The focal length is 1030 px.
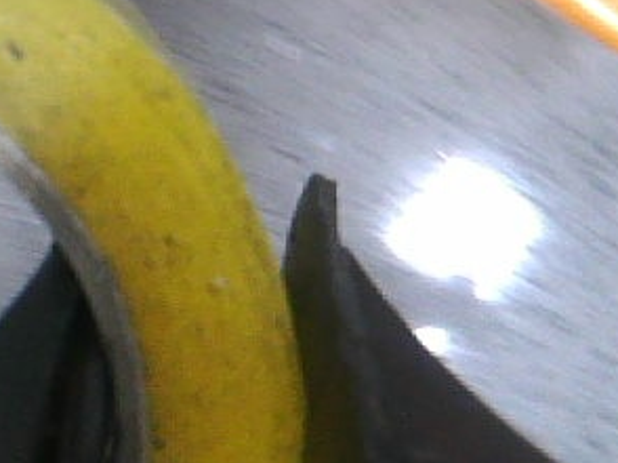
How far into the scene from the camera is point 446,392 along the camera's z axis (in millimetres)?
90

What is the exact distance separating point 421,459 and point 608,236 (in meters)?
0.162

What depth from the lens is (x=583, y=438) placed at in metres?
0.233

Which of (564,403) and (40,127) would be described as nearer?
(40,127)

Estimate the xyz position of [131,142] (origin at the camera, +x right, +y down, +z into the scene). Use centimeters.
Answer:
(-1.7, -0.8, 9.7)

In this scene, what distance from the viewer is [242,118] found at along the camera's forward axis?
0.738 feet

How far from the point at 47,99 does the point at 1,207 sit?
139 mm

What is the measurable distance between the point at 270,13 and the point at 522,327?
8.6cm

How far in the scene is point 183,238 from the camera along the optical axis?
100 millimetres

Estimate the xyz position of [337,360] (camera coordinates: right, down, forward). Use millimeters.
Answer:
(2, 11, 96)

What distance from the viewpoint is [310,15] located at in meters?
0.223

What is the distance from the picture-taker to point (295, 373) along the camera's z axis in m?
0.106

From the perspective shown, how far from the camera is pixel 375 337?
98mm

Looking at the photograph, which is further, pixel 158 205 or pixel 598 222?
pixel 598 222

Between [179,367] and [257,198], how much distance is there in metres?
0.127

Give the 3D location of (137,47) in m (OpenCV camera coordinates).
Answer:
(-0.016, -0.017, 0.096)

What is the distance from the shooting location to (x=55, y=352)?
89 millimetres

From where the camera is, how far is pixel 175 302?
0.100 metres

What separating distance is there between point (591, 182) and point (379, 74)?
1.98 inches

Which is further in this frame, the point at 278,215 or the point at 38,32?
the point at 278,215
